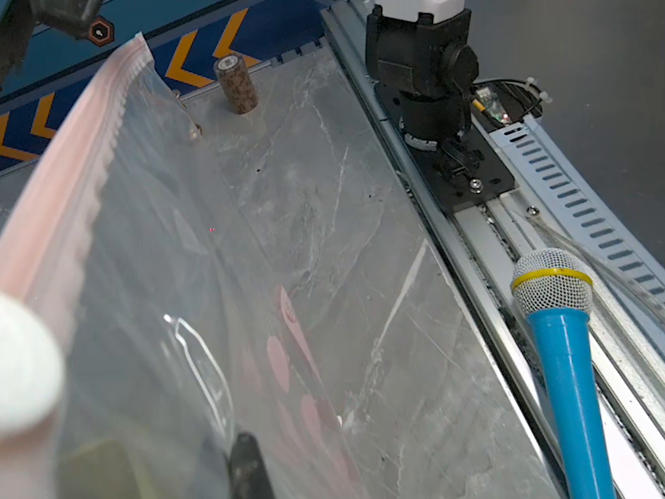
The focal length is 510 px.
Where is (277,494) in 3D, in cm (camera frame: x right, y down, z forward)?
(-4.4, 16.2, 39.6)

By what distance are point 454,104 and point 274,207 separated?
20.6cm

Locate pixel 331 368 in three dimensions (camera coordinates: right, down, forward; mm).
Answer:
(-5, 90, 452)

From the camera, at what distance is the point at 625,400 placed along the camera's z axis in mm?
407

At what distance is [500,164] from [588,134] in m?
0.087

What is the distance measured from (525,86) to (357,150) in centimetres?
18.5

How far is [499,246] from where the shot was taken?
485mm

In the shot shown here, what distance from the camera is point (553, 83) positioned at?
57.7cm

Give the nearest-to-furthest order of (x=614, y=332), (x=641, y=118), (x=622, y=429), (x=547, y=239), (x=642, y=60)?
1. (x=622, y=429)
2. (x=614, y=332)
3. (x=547, y=239)
4. (x=641, y=118)
5. (x=642, y=60)

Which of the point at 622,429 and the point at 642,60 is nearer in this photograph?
the point at 622,429

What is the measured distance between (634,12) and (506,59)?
0.138 m

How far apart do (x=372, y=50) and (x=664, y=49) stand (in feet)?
1.026

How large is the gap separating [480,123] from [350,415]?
1.035 ft

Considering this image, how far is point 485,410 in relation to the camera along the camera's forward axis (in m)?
0.416

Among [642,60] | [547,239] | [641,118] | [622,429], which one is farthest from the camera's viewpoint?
[642,60]

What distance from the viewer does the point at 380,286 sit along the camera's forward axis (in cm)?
48.5

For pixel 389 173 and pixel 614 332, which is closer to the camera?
pixel 614 332

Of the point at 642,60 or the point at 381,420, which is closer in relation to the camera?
the point at 381,420

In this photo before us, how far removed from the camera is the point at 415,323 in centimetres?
46.0

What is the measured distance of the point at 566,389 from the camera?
1.282ft

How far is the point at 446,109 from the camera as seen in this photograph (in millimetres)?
505

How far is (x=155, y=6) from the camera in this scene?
67.7 cm

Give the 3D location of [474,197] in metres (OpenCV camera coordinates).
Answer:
(0.126, -0.049, 0.510)
